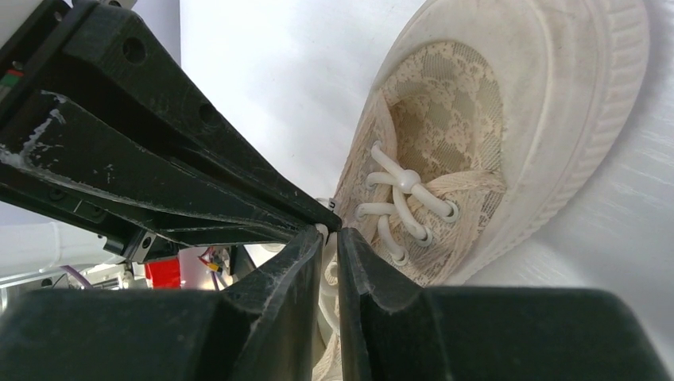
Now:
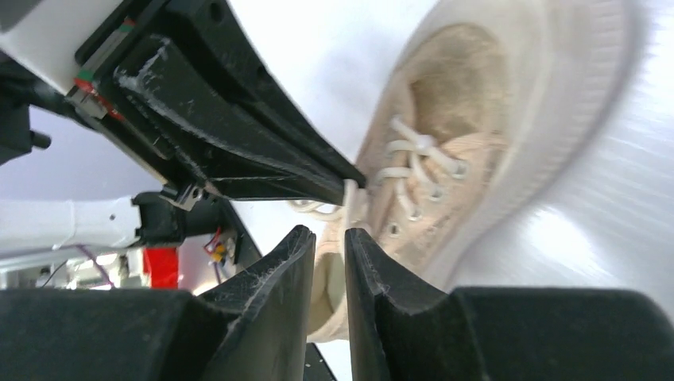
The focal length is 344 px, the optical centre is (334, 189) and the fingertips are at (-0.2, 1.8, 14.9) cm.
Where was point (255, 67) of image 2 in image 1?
[196, 107]
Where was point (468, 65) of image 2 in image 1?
[457, 87]
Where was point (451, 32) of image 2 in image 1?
[435, 50]
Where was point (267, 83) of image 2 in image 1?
[212, 125]
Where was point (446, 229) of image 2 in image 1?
[436, 276]
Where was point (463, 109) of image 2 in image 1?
[454, 135]
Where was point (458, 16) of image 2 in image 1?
[441, 31]
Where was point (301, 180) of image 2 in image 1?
[264, 229]
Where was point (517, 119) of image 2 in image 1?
[515, 157]
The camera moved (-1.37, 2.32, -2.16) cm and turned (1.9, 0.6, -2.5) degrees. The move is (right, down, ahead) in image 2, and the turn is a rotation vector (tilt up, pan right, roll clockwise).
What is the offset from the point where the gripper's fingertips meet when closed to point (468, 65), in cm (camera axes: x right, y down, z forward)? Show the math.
Match in image 1: (457, 87)
Lens distortion: small
With the camera's turn undone = (457, 87) rotated by (-1.9, -0.6, 2.5) degrees = (456, 105)
Shift in y = 105 − 65 = 40 px
Pixels from centre = 105 − 189 = -84 px
Depth = (focal length × move down − pixels from centre × move ahead) / shift = (344 × 2.32 − (-84) × (-2.16)) / 40 = (798.08 − 181.44) / 40 = 616.64 / 40 = 15.4 cm
Right of the camera = (x − centre x) × depth / focal length = (468 − 334) × 15.4 / 344 = 6.0 cm
Down from the camera = (y − centre y) × depth / focal length = (65 − 189) × 15.4 / 344 = -5.6 cm
From the fingertips = (right, down, depth) − fingertips = (6.0, -5.6, 15.4) − (-0.2, 1.8, 14.9) = (6.2, -7.4, 0.5) cm
Between the fingers? no
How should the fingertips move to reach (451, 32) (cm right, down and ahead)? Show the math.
Match in image 1: (435, 50)
Lens distortion: small
With the camera's turn undone = (435, 50) rotated by (-1.9, -0.6, 2.5) degrees = (435, 68)
Shift in y = 68 − 32 = 36 px
Pixels from centre = 68 − 189 = -121 px
Depth = (focal length × move down − pixels from centre × move ahead) / shift = (344 × 2.32 − (-121) × (-2.16)) / 36 = (798.08 − 261.36) / 36 = 536.72 / 36 = 14.9 cm
Right of the camera = (x − centre x) × depth / focal length = (451 − 334) × 14.9 / 344 = 5.1 cm
Down from the camera = (y − centre y) × depth / focal length = (32 − 189) × 14.9 / 344 = -6.8 cm
From the fingertips = (right, down, depth) − fingertips = (5.1, -6.8, 14.9) − (-0.2, 1.8, 14.9) = (5.3, -8.6, 0.0) cm
Between the fingers? no
